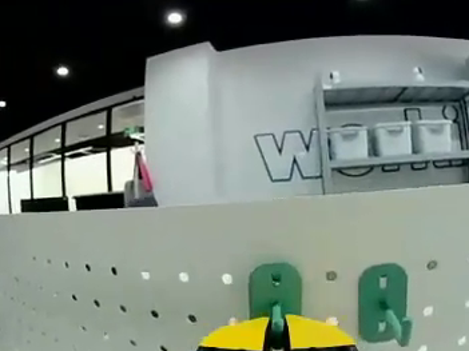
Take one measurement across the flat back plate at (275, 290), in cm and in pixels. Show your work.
Real size ≈ 2.5 cm
Opposite edges: (249, 289), (301, 289)
Apparent size = 301 - 249 = 52 px
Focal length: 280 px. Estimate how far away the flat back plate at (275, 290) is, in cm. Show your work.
Distance = focal length * real size / apparent size = 280 * 2.5 / 52 = 13.5 cm
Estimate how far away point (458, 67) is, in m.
2.35
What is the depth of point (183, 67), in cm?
248.9
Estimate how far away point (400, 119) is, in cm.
242.6
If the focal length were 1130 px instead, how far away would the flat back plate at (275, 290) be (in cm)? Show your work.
Distance = focal length * real size / apparent size = 1130 * 2.5 / 52 = 54.3 cm
